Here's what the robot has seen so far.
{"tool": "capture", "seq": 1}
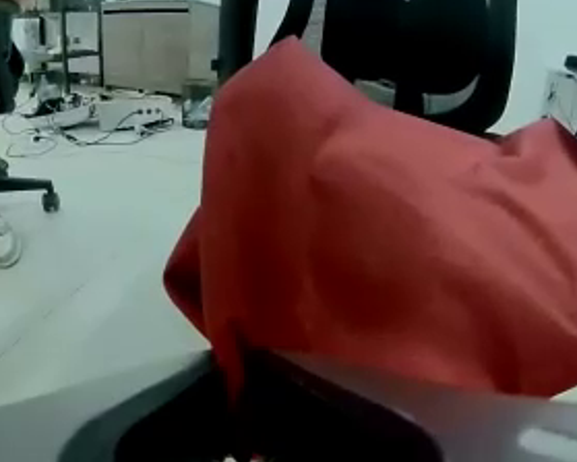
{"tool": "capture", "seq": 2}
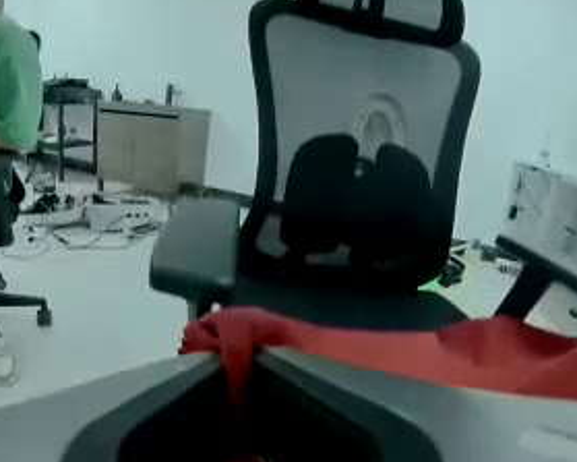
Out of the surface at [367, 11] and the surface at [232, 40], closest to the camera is the surface at [367, 11].
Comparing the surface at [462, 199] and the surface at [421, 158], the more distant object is the surface at [462, 199].
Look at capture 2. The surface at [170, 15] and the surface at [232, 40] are 58.8 cm apart.
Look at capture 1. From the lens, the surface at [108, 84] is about 187.3 cm away.
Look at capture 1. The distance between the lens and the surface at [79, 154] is 110.8 cm.
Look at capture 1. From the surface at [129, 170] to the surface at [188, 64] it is 104.4 cm.
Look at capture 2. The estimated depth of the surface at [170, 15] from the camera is 198.1 cm.
